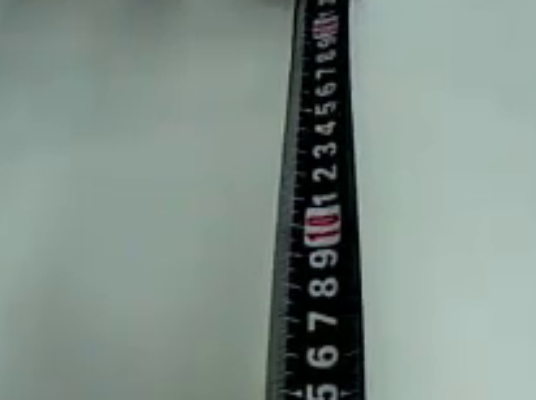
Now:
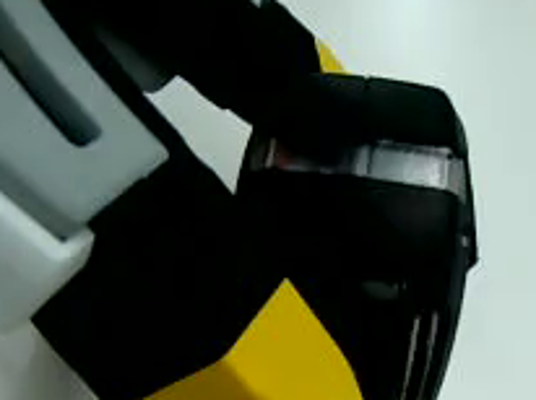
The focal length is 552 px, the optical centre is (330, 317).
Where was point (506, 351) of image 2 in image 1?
out of view
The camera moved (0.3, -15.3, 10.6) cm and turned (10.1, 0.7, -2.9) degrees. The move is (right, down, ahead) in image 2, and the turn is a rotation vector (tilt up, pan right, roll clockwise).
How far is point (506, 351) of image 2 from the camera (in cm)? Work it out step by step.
Same point in image 1: out of view, so can't triangulate
Estimated depth ≈ 16.6 cm
